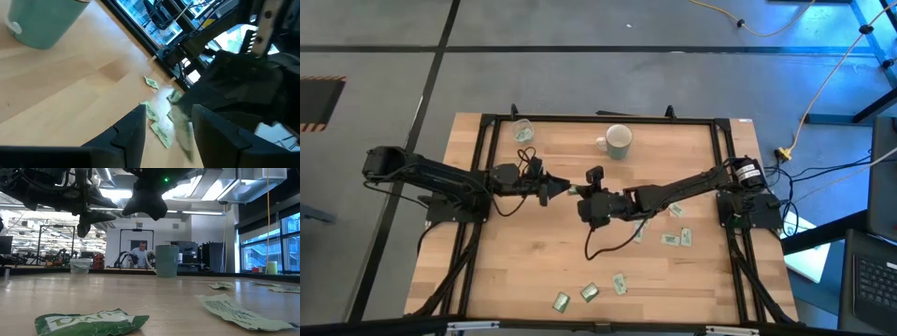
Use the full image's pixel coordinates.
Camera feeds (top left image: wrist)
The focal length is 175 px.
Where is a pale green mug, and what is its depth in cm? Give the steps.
Pixel: (44, 12)
Edges: (5, 15), (78, 15)
Apparent size = 78 - 5 = 73 px
True size ≈ 10.8 cm
Depth = focal length · true size / apparent size = 175 · 10.8 / 73 = 25.9 cm
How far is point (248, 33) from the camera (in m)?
0.165
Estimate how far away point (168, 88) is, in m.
0.588
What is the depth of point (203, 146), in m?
0.083
